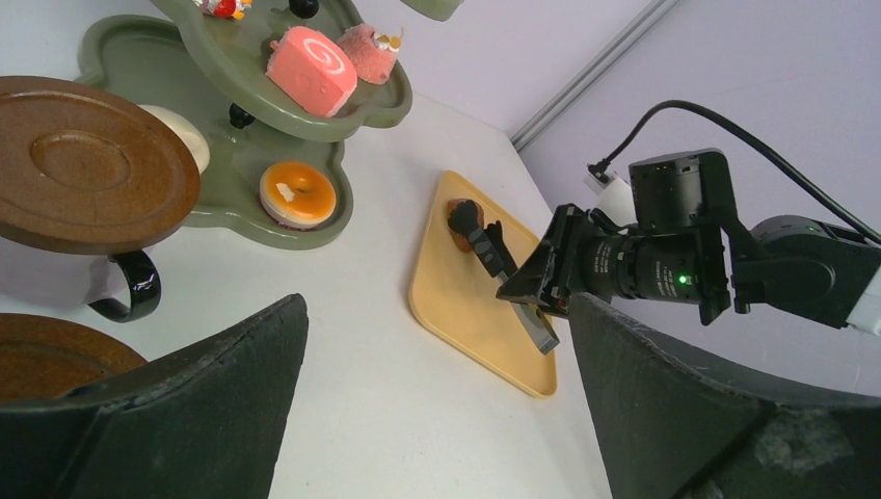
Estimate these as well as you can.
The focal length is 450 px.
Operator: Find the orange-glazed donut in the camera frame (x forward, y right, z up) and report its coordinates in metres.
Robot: (0.408, -0.132, 0.051)
